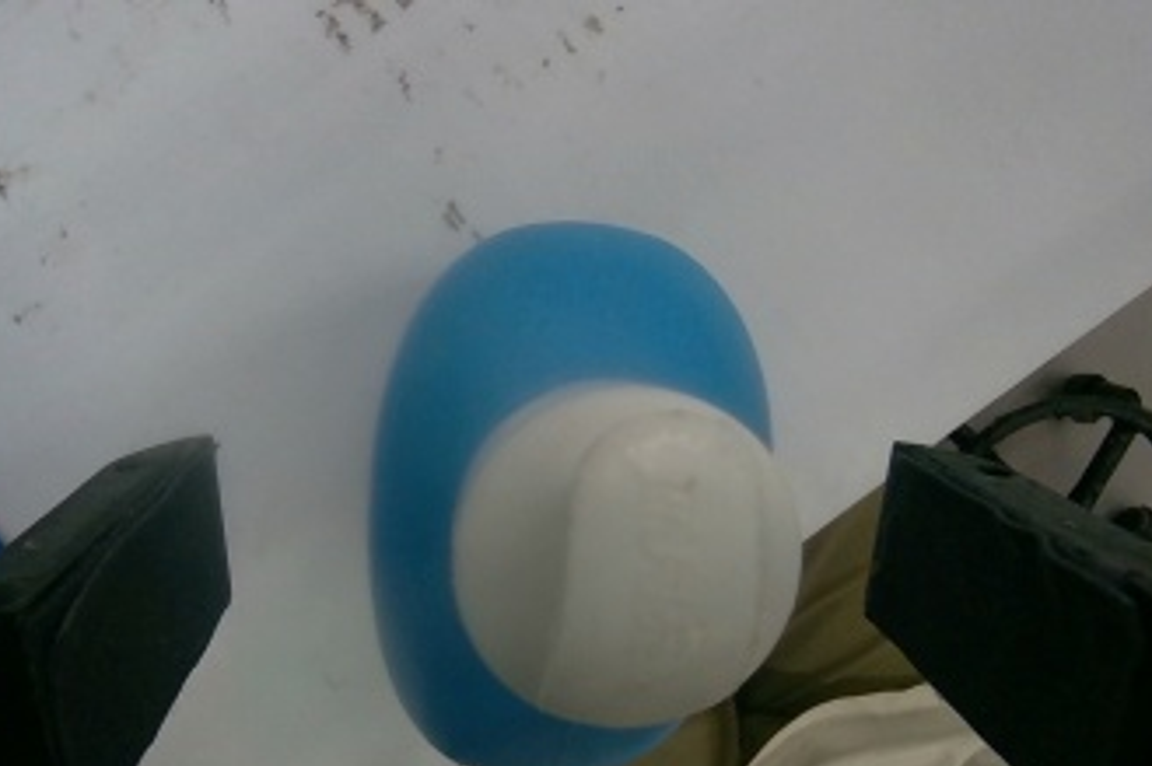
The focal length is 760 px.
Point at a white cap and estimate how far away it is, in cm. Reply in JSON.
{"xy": [625, 519], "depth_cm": 6.1}
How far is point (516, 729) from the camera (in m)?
0.09
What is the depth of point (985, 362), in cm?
26.3
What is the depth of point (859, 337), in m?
0.26
